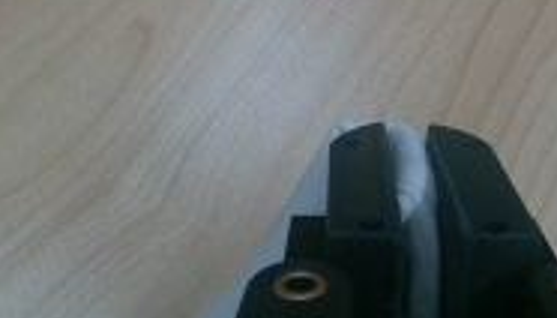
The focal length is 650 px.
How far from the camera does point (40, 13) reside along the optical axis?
0.222m

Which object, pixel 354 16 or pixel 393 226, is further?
pixel 354 16

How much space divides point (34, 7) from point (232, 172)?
9.2 cm

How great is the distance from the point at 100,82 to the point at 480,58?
0.125 m

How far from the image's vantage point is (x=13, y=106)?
20.6 centimetres

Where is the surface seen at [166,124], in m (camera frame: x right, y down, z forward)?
(-0.034, -0.011, 0.203)

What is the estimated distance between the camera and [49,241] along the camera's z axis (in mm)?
185

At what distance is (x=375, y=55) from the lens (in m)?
0.216

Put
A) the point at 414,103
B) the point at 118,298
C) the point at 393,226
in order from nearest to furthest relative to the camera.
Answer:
the point at 393,226 → the point at 118,298 → the point at 414,103

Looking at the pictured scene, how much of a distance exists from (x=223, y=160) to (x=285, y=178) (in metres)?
0.020

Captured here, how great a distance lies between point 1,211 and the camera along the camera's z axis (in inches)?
7.46

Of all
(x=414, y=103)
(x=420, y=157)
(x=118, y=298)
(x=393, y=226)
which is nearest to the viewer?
(x=393, y=226)

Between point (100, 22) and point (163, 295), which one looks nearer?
point (163, 295)

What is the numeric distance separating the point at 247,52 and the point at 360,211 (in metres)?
0.141

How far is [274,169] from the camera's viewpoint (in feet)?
0.641

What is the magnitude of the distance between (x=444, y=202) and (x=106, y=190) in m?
0.128

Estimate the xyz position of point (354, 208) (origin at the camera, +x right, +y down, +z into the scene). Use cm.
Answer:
(1.0, 0.6, 8.3)

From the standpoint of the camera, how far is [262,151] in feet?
0.651

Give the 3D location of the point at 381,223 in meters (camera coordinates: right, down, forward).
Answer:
(0.013, 0.008, 0.079)

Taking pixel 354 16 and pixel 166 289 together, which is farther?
pixel 354 16

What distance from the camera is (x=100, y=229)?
18.7cm

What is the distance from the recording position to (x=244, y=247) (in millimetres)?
184

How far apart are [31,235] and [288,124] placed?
79mm
